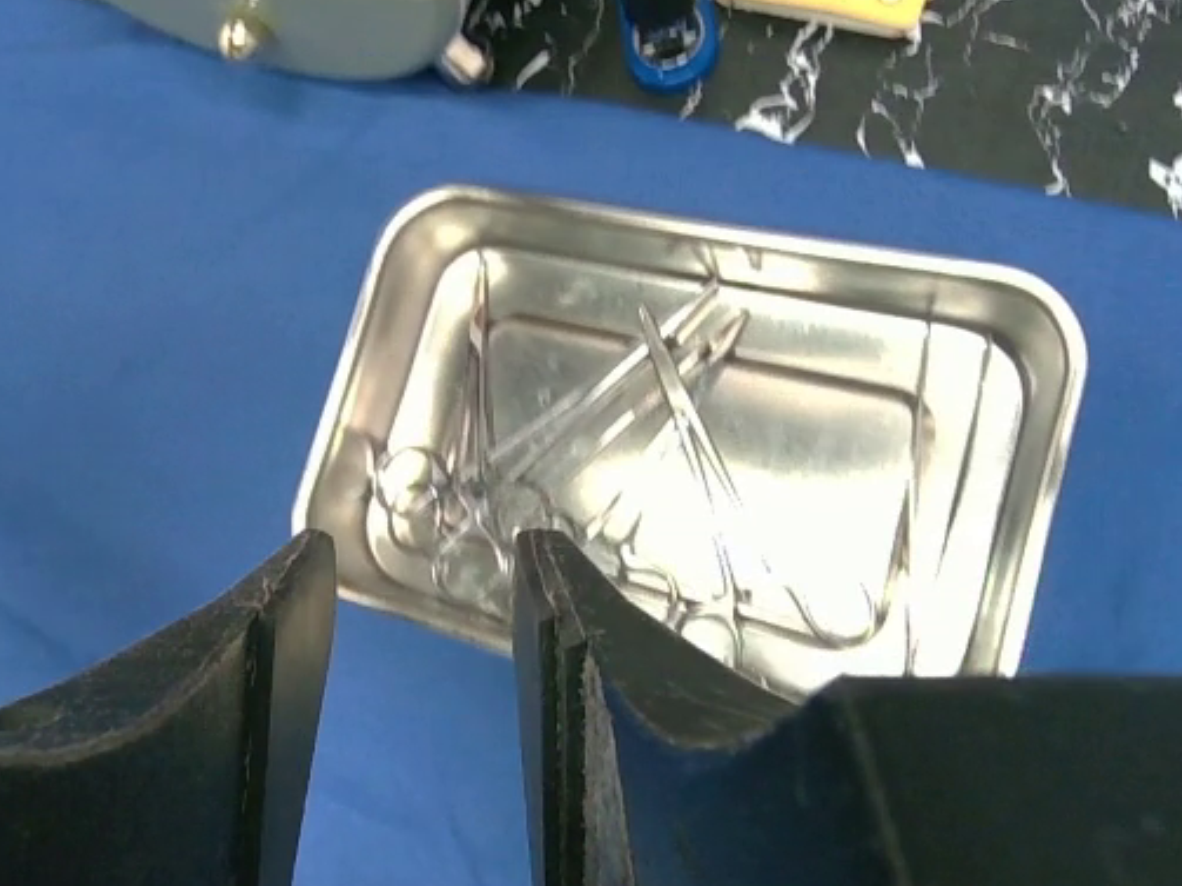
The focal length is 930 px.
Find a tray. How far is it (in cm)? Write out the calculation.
Position in the image: (884, 395)
Edge pixels: (330, 396), (1053, 505)
Size in the image = √((1053 − 330)² + (505 − 396)²) = 731 px
Physical size ≈ 23.9 cm
Depth = focal length × physical size / size in the image = 930 × 23.9 / 731 = 30.4 cm
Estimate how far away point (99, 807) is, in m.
0.053
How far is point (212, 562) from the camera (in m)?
0.402
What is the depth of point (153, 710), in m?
0.073
